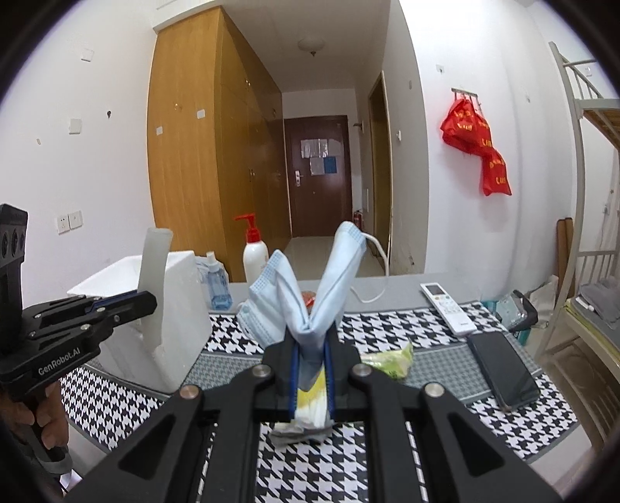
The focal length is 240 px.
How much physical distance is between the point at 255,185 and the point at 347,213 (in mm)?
2078

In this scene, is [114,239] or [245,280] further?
[245,280]

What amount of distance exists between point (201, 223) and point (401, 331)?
57.68 inches

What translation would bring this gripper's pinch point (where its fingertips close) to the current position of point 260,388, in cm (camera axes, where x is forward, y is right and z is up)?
(-5.8, -1.8, -0.5)

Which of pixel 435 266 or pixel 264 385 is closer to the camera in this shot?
pixel 264 385

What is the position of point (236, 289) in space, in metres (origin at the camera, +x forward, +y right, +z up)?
(0.592, -0.190, -0.067)

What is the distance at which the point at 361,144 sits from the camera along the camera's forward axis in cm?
323.6

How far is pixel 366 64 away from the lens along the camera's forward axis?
6.806 feet

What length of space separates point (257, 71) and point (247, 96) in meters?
0.604

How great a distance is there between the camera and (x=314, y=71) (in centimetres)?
248.0

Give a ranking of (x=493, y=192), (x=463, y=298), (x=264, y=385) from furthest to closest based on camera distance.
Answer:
1. (x=493, y=192)
2. (x=463, y=298)
3. (x=264, y=385)

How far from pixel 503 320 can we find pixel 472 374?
4.653 ft

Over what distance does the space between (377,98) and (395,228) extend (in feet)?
5.014

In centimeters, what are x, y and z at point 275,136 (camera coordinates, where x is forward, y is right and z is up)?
(294.8, -48.8, 177.0)

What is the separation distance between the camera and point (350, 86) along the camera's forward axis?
304.0 centimetres

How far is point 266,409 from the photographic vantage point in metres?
0.063

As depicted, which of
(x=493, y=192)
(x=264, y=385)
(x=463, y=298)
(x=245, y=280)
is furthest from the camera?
(x=245, y=280)

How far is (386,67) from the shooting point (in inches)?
57.19

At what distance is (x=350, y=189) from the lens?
3.741 meters

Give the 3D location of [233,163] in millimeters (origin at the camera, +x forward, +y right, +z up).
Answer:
(1611, -575, 753)

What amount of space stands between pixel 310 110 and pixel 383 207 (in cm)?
213.6

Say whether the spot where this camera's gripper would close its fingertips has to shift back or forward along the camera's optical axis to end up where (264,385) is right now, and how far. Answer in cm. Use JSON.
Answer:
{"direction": "back", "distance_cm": 5.7}

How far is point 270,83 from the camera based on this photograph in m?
2.506

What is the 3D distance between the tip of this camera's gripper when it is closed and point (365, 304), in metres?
0.374

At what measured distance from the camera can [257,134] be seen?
2140 mm

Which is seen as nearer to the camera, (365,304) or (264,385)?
(264,385)

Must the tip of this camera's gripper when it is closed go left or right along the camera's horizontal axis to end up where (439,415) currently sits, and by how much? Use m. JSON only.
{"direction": "right", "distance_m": 0.036}
